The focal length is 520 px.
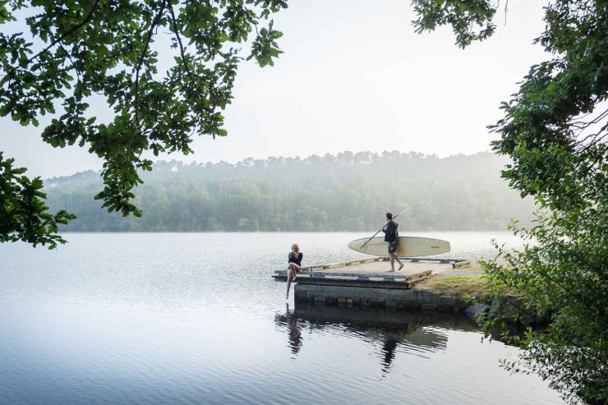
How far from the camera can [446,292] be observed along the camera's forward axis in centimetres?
1731

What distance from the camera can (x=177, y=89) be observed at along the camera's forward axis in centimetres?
675

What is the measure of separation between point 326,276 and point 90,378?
9463mm

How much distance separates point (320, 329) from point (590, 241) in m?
10.4

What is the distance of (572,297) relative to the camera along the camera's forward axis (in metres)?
6.29

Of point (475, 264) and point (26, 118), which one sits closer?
point (26, 118)

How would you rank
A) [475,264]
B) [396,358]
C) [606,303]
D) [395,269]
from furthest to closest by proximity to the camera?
[475,264] → [395,269] → [396,358] → [606,303]

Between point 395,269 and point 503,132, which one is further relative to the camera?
point 395,269

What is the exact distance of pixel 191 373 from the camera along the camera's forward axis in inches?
469

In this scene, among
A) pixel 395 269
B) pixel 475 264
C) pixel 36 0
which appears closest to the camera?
pixel 36 0

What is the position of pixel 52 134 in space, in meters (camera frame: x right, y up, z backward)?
(-2.71, 0.74, -5.62)

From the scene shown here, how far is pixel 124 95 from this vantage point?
260 inches

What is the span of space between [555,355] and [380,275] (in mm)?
11356

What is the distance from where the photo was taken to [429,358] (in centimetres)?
1246

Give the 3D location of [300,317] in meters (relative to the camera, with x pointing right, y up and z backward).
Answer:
(-0.13, -3.95, -17.86)

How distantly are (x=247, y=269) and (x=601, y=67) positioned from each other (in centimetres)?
3034

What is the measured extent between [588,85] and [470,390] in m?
6.03

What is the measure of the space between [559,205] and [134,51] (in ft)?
19.1

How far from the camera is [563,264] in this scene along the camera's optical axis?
637cm

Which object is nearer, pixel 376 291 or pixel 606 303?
pixel 606 303

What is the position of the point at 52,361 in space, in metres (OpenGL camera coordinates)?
(-6.31, -4.00, -13.08)

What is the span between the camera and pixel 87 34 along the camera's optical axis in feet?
19.9

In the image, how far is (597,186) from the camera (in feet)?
22.0
